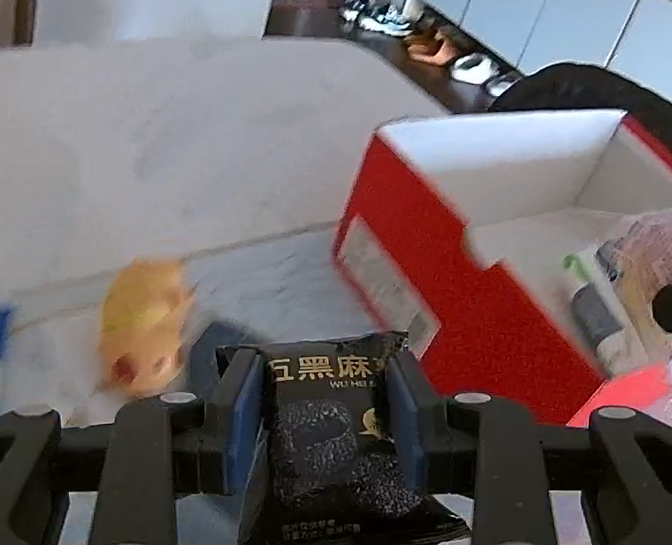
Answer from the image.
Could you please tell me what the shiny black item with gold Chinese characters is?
A black snack packet
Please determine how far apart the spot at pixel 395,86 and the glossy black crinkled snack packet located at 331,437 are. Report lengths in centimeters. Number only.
61.2
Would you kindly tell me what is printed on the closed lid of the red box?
The red box is actually open, so there is no closed lid to read.
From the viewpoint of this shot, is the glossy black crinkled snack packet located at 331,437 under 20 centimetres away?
Yes
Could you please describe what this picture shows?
A gripper holds a packaged item above a pale surface, with an open box holding a few items on the right, a blurry yellow-orange object on the left, and shoes on the floor in the background.
